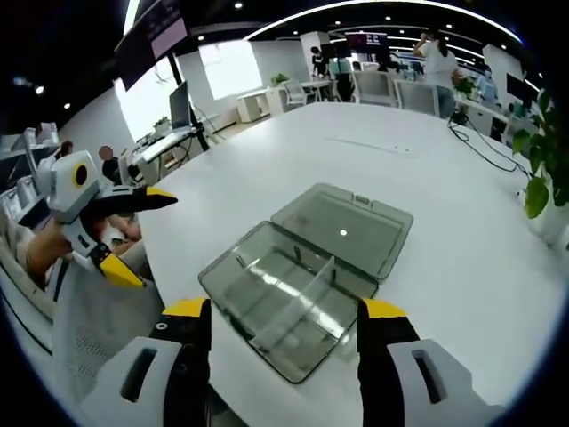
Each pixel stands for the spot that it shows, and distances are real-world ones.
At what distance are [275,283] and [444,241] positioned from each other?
0.247 meters

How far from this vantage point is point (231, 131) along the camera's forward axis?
3906 mm

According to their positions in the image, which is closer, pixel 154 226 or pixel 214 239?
pixel 214 239

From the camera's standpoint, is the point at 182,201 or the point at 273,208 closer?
the point at 273,208

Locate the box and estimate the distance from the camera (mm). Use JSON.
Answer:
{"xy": [257, 266], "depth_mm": 246}

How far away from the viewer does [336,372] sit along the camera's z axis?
0.129 metres

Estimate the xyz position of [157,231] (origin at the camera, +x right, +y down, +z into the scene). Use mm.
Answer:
(-299, 34, 368)

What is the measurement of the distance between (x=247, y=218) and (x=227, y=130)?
4.551 m

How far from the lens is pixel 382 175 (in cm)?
33.5

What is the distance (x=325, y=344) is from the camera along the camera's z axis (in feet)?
0.503

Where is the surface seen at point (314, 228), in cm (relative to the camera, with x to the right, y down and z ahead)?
(3.7, 1.4, 23.8)

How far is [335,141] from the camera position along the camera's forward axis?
1.634 ft

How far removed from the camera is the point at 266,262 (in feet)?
0.810

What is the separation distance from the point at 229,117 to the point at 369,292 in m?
5.202

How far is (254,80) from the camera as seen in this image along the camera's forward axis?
4166 mm

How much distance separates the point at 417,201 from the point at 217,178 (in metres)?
0.473

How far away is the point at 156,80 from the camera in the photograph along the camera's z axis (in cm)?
266.7

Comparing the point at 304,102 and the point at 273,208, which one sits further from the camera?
the point at 304,102
